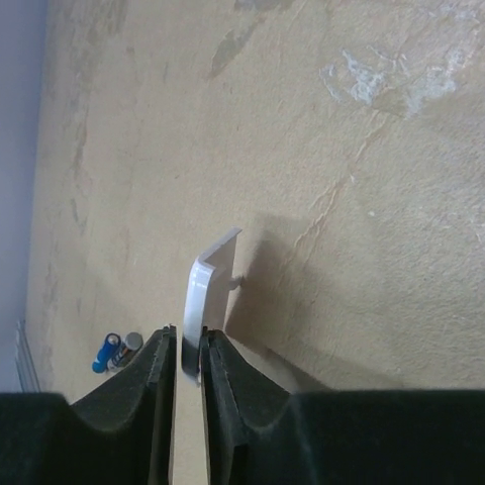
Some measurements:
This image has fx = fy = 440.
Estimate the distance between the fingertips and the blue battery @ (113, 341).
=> Approx. 6 inches
